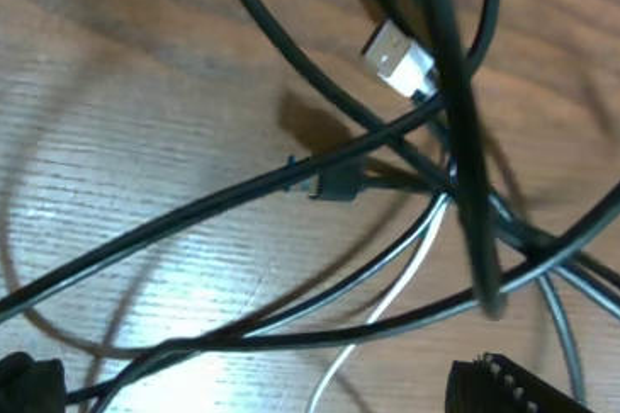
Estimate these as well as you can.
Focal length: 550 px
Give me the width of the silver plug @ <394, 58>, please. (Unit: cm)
1.6 cm
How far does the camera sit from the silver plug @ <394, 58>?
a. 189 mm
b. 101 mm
a
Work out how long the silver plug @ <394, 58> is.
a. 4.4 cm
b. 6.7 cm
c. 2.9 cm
c
